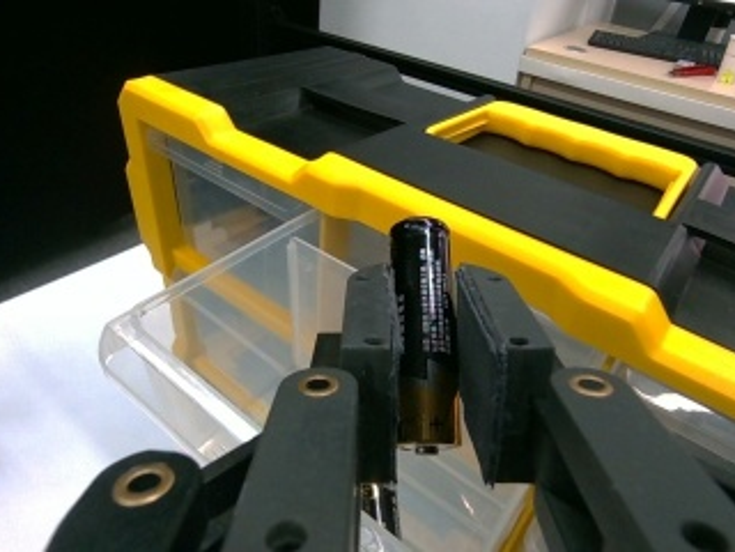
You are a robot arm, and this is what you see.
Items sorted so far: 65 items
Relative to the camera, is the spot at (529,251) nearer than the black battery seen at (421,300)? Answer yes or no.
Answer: no
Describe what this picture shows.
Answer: A black gripper holds a battery above an open clear drawer of a black and yellow storage case, with a desk in the background.
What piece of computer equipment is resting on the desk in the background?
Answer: A black keyboard is resting on the desk.
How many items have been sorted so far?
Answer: 65 items
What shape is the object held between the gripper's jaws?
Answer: It is a cylinder.
